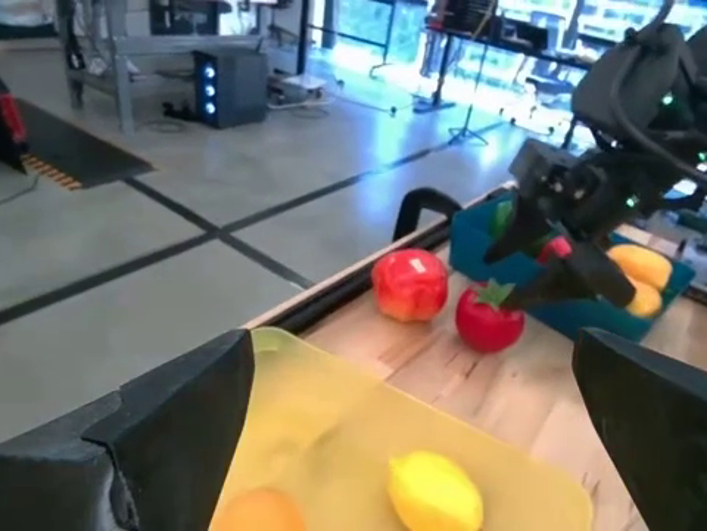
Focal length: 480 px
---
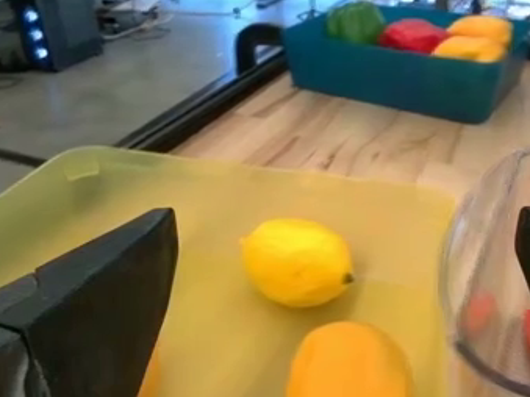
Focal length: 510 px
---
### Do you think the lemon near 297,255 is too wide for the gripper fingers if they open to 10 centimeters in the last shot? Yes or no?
no

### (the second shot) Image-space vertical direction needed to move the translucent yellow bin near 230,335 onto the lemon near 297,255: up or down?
up

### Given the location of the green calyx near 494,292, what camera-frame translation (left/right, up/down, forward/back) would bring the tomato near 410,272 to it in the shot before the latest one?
right 8.0 centimeters, down 2.0 centimeters and back 1.6 centimeters

